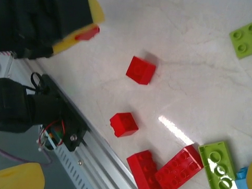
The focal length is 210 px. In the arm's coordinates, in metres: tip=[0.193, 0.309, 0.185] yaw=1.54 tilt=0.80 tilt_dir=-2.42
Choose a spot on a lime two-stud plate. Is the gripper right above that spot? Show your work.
Lime two-stud plate: pixel (218, 171)
Going straight down, the gripper lands at: (232, 136)
Offset right in the image ≈ -0.015 m
Offset up in the image ≈ -0.039 m
Image right, in the arm's axes = (cos(yaw), sin(yaw)) = (cos(1.54), sin(1.54)) = (0.031, 1.000)
Image up, in the arm's axes = (-sin(yaw), cos(yaw)) = (-1.000, 0.031)
Move = offset right × image right + offset up × image up = -0.015 × (0.031, 1.000) + (-0.039) × (-1.000, 0.031) = (0.039, -0.016) m
Goal = tip + move = (0.193, 0.309) + (0.039, -0.016) = (0.232, 0.293) m
Distance to move = √(0.039² + (-0.016)²) = 0.042 m
Lined up (within 0.02 m)? 0.042 ≥ 0.02, so no
